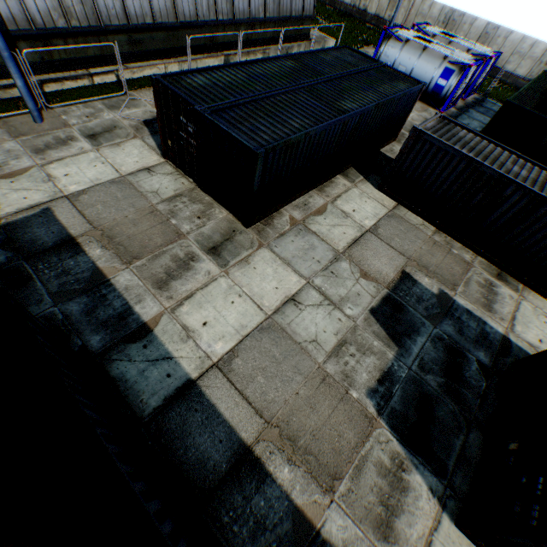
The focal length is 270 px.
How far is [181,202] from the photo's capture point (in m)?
10.3

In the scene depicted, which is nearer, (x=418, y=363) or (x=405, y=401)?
(x=405, y=401)

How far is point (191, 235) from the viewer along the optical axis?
9414 millimetres

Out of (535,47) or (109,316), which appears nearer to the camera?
(109,316)

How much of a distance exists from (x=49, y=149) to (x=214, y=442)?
12200 mm

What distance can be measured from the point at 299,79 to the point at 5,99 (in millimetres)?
13225

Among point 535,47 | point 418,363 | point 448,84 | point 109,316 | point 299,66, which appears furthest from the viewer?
point 535,47

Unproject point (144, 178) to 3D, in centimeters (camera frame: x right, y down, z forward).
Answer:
(-505, -371, 1066)

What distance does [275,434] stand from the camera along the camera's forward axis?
6.38 meters

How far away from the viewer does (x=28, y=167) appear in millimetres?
9938

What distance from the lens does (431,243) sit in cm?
1141

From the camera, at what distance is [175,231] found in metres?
9.40

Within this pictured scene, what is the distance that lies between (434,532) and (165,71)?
73.9ft

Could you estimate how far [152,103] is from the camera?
45.9ft

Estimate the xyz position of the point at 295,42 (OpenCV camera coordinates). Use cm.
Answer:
(179, -1894, 2241)

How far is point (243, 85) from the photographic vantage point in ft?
33.8

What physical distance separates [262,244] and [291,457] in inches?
249

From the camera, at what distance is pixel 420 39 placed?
20.5 m

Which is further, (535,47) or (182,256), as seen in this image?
(535,47)

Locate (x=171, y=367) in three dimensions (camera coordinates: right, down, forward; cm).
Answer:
(-256, 234, 684)

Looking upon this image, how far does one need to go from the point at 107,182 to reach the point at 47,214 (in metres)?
2.29

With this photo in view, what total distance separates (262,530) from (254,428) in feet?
5.79

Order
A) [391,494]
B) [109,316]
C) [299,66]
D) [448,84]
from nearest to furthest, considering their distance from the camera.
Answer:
[391,494] → [109,316] → [299,66] → [448,84]
